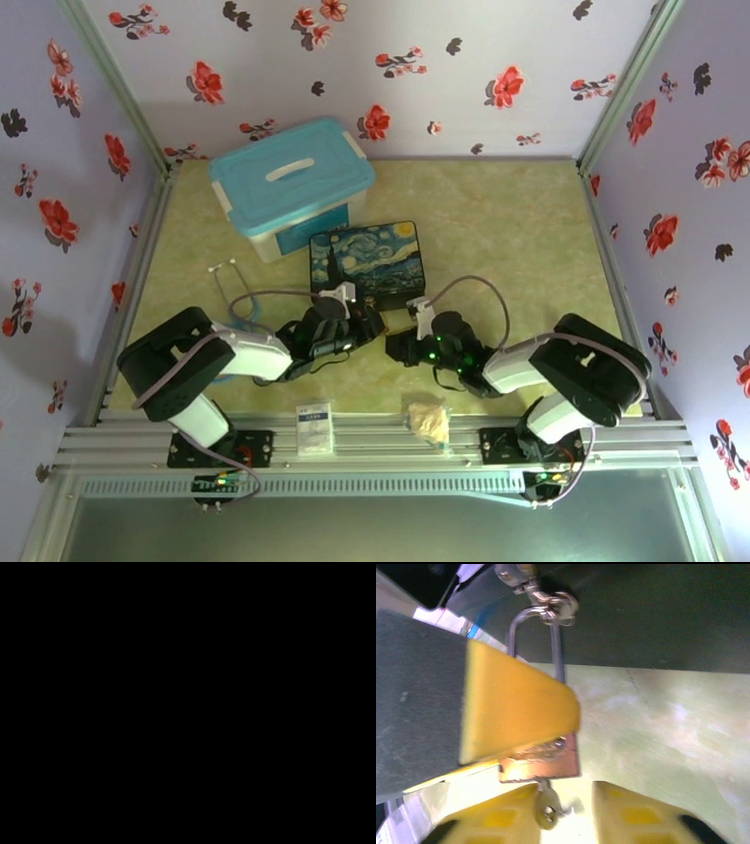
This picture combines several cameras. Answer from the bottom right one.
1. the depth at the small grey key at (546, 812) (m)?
0.081
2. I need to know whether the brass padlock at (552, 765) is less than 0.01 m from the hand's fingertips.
no
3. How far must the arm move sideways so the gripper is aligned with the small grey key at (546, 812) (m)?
left 0.008
